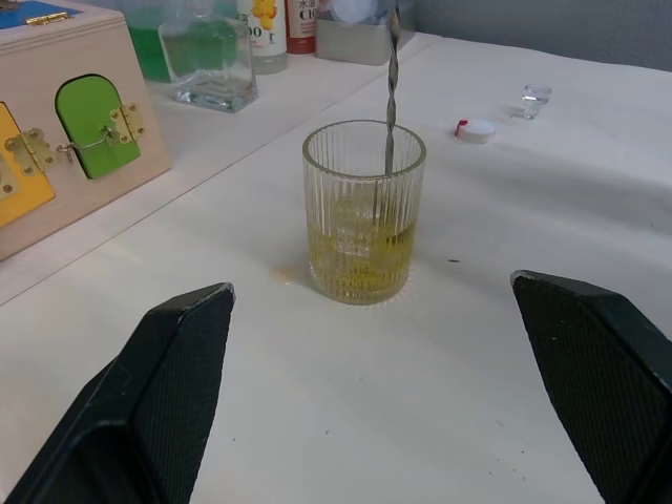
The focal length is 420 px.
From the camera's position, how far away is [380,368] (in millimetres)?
227

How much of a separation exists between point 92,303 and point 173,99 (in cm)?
32.8

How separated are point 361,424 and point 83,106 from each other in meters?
0.29

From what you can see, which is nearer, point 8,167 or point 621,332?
point 621,332

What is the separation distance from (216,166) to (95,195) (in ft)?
0.35

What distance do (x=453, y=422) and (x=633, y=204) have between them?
257 millimetres

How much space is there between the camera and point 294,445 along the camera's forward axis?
195mm

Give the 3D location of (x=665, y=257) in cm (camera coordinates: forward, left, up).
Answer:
(28.3, -23.0, -0.5)

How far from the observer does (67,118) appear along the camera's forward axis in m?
0.29

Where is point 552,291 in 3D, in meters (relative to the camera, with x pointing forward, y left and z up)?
(0.085, -0.045, -0.008)

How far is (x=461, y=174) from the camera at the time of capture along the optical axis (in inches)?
14.49

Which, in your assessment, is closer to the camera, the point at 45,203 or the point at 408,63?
the point at 45,203

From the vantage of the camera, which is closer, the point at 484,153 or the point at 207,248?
the point at 207,248

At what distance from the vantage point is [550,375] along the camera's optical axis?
8.5 centimetres

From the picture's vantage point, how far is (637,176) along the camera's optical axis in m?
0.36

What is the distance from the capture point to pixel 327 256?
24.6 cm

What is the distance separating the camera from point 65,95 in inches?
11.16
